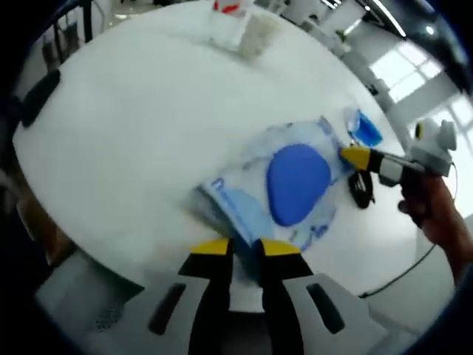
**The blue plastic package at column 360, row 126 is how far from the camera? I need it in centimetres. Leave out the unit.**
28.5

